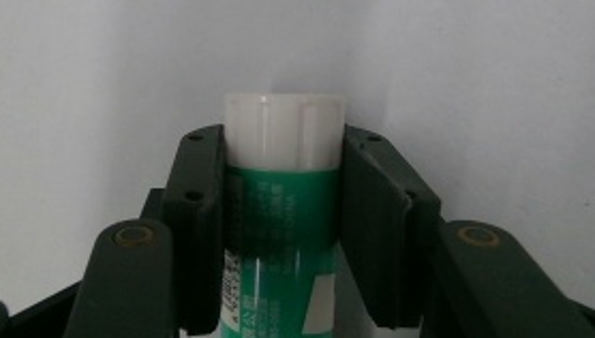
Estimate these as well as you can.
**Measure the straight-line distance from point column 63, row 26 to point column 277, row 193. Use mm. Digits only.**
85

**Say whether point column 277, row 193 is located less than 200 mm from the camera that shot this. True or false?**
True.

**Taking depth into account, what's the distance between point column 257, row 244 and point column 60, row 315 in mm? Digits only.**
36

